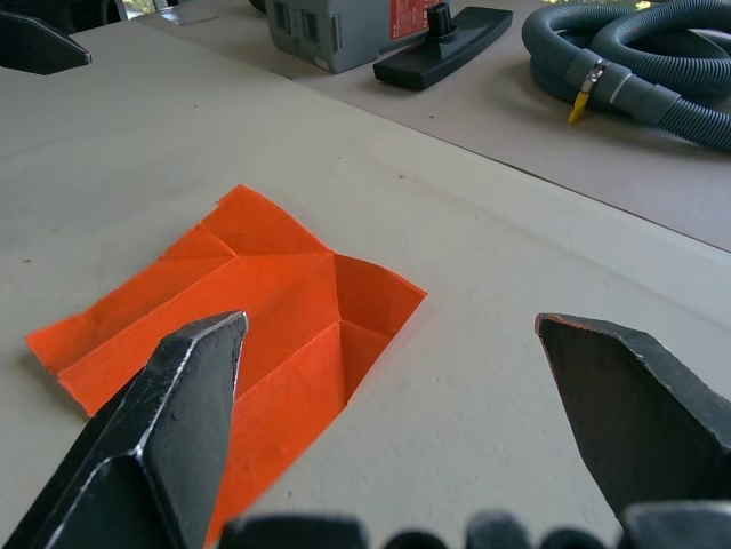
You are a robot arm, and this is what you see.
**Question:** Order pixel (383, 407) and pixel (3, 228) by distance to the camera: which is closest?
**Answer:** Pixel (383, 407)

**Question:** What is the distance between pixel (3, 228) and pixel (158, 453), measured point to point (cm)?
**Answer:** 30.9 cm

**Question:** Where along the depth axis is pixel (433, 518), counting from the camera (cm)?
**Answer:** 14.9 cm

